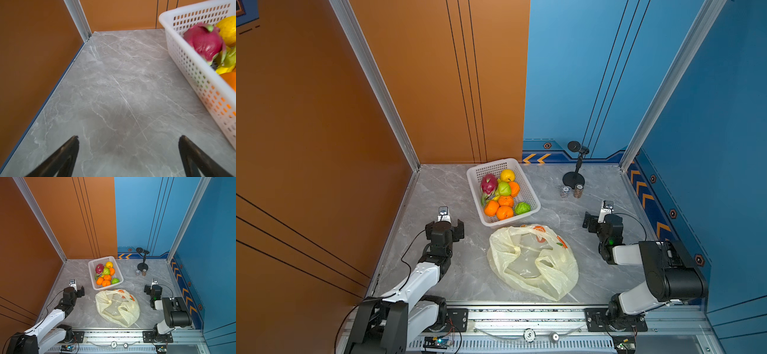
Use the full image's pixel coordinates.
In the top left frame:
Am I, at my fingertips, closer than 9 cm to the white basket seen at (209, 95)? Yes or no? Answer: No
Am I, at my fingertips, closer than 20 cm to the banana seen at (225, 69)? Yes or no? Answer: No
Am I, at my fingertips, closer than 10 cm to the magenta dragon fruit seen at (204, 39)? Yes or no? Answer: No
